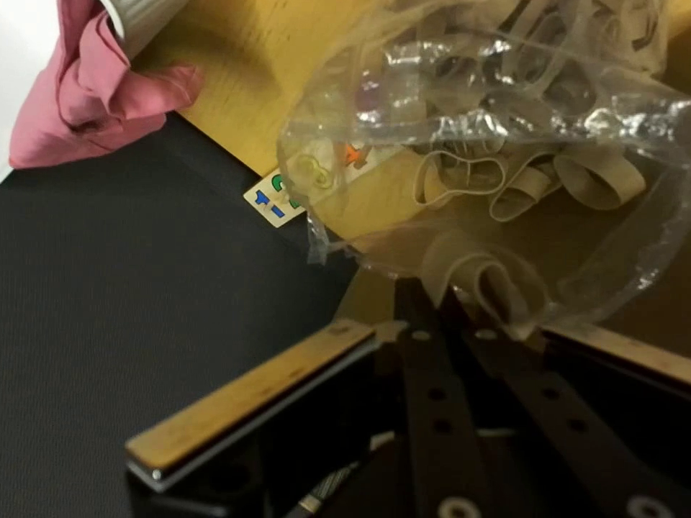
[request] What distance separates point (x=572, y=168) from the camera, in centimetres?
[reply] 25cm
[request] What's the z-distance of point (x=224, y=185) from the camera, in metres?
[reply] 0.56m
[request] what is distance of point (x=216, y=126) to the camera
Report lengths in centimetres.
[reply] 53cm
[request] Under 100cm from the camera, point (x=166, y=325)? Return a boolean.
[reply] True
